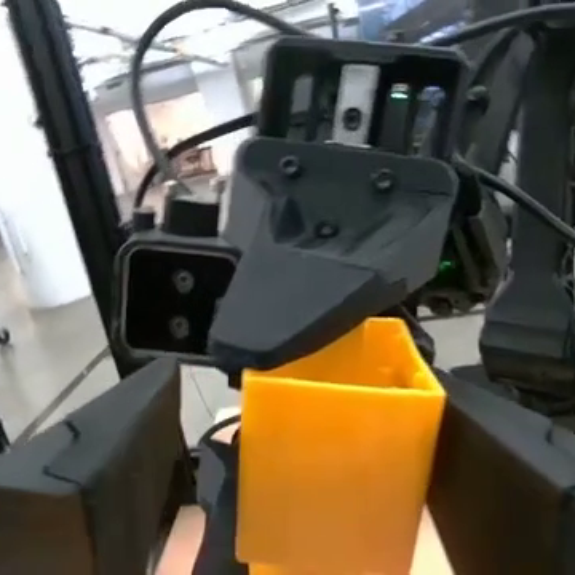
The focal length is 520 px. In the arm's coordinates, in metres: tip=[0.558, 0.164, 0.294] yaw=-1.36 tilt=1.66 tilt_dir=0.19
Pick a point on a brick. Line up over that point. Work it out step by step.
Brick: at (341, 441)
Spot straight below the gripper: (291, 377)
Error right in the picture ≈ 0.006 m
Error up in the picture ≈ -0.025 m
Picture right, in the arm's axes = (cos(yaw), sin(yaw)) = (cos(-1.36), sin(-1.36)) = (0.209, -0.978)
Picture up, in the arm's axes = (-sin(yaw), cos(yaw)) = (0.978, 0.209)
Move = error right × picture right + error up × picture up = 0.006 × (0.209, -0.978) + (-0.025) × (0.978, 0.209) = (-0.023, -0.011) m
Goal = tip + move = (0.558, 0.164) + (-0.023, -0.011) = (0.535, 0.153) m
Length of the move = √((-0.023)² + (-0.011)²) = 0.025 m
Lined up to begin with (within 0.02 m)? 0.025 ≥ 0.02, so no
